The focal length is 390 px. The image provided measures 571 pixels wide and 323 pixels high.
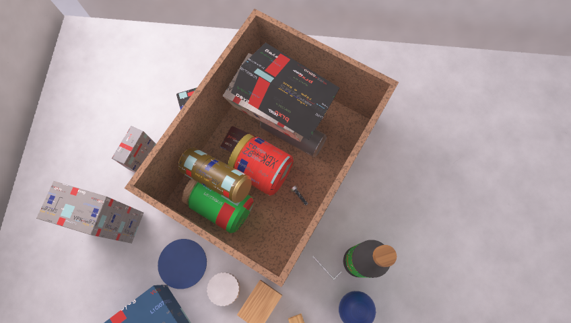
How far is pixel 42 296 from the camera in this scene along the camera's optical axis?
0.76m

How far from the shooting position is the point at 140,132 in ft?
2.50

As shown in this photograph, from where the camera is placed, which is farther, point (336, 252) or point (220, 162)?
point (336, 252)

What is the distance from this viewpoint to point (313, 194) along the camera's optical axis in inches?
31.80

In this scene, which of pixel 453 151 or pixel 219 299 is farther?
pixel 453 151

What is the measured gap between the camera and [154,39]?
0.92 metres

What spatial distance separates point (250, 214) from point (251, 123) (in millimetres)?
198

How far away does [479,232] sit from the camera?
0.79m

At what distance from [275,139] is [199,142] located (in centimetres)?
15.9

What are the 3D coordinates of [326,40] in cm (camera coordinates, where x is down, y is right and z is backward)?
(-27.9, 9.4, -91.1)

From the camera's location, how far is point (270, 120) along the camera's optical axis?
2.388 ft

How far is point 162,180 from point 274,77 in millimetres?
287

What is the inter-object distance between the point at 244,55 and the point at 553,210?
2.280 ft

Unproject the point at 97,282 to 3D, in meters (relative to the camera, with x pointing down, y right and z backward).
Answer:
(0.235, -0.366, -0.767)

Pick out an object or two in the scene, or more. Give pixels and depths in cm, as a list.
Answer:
- jar (261,163): 73.4 cm
- bottle (369,259): 59.1 cm
- cap (223,289): 73.8 cm
- box (89,213): 63.3 cm

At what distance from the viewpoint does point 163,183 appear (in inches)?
29.52

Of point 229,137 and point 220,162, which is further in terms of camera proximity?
point 229,137

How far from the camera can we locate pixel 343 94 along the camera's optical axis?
818 millimetres
